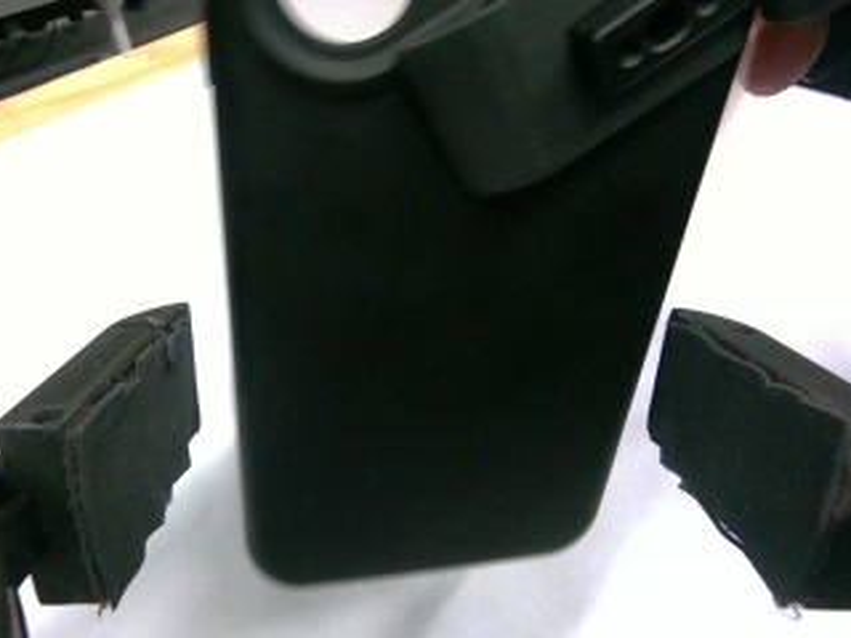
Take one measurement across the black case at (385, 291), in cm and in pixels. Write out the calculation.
True span ≈ 6.5 cm
Edge pixels: (232, 291), (663, 291)
Apparent span = 663 − 232 = 431 px
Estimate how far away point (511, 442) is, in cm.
10.6
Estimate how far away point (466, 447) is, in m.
0.105
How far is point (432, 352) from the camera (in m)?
0.095
